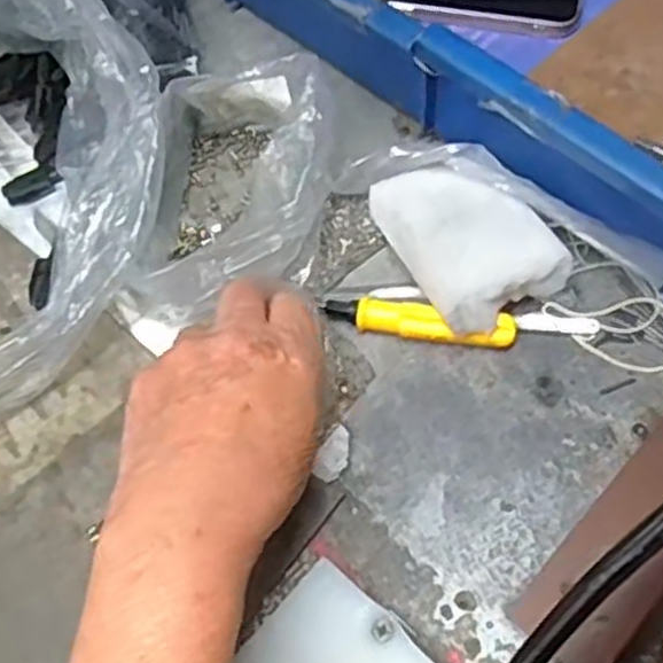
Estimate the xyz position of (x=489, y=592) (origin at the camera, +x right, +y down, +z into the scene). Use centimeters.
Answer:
(6.0, 9.9, 33.3)

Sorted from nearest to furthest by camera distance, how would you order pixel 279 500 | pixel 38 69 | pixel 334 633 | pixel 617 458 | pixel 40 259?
pixel 279 500 → pixel 334 633 → pixel 617 458 → pixel 40 259 → pixel 38 69

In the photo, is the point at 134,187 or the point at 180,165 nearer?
the point at 134,187

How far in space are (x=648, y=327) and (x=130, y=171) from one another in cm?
23.8

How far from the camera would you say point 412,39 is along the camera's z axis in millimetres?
365

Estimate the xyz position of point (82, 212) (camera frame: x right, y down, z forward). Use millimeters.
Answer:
(-109, -52, 373)

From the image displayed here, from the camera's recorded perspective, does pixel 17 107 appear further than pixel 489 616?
Yes

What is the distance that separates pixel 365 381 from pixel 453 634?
0.357ft

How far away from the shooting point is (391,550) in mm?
344

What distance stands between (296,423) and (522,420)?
0.113 metres

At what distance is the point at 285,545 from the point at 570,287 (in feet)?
0.565

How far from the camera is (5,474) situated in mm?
365

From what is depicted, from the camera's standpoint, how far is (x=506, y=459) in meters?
0.358

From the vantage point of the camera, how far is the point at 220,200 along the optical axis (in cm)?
42.6

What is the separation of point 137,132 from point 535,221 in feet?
0.587

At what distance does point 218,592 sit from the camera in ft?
0.819

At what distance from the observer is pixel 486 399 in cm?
37.2

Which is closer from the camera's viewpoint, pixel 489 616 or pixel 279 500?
pixel 279 500

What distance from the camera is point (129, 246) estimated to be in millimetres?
361

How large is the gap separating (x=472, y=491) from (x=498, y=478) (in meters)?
0.012

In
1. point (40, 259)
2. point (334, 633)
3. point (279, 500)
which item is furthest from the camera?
point (40, 259)

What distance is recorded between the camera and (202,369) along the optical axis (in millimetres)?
305

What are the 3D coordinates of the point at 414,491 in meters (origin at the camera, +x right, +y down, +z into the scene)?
(0.034, 0.065, 0.354)
